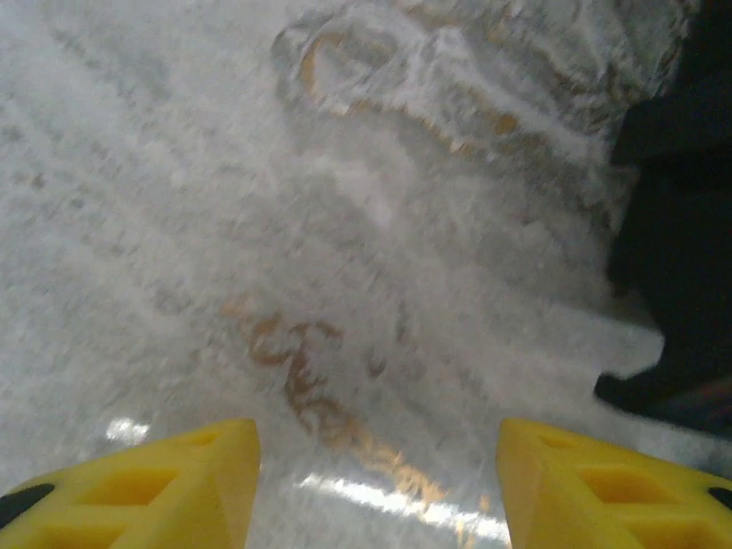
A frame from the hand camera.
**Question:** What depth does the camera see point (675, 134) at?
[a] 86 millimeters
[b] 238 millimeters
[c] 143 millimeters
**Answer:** a

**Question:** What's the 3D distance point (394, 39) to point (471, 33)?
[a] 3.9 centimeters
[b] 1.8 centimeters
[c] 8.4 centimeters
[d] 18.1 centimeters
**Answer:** b

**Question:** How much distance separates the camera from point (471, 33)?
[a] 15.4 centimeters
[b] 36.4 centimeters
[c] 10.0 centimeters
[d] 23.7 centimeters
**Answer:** c

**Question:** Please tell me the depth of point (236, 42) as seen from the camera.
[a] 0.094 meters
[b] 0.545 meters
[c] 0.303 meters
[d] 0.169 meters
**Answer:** a

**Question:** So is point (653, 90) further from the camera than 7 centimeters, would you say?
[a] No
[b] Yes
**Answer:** b

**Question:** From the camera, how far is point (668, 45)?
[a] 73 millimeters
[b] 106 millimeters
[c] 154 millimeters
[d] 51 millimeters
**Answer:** b

